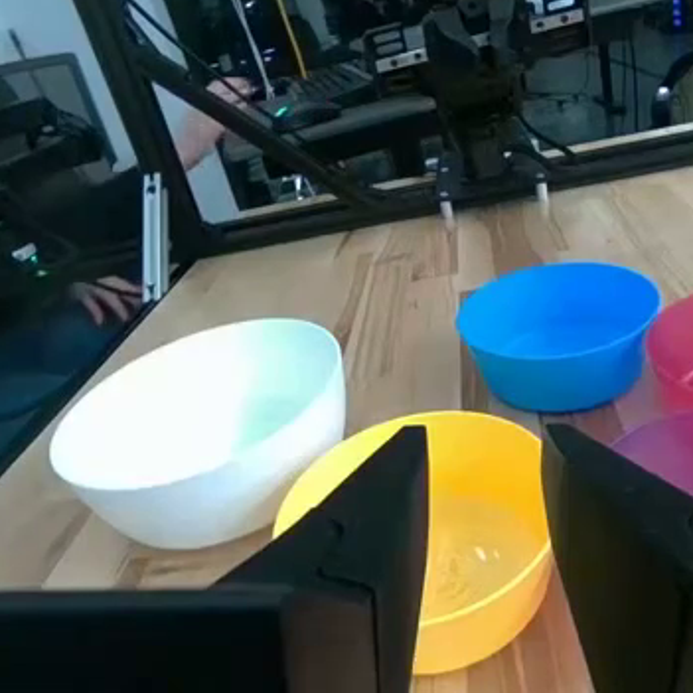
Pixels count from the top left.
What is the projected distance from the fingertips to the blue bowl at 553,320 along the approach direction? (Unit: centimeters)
31.9 centimeters.
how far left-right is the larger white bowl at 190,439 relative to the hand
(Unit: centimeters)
16.0 centimeters to the left.
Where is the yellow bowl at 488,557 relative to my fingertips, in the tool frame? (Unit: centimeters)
1.4 centimeters to the right; 13.0 centimeters down; 13.1 centimeters forward.
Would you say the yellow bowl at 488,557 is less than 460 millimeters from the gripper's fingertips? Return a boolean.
True
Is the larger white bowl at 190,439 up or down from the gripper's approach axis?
Down.
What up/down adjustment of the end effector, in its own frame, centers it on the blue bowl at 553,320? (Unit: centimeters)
8.6 centimeters down.
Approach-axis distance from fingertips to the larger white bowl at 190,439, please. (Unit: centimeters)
25.3 centimeters.
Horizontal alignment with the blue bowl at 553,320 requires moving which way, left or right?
Right.
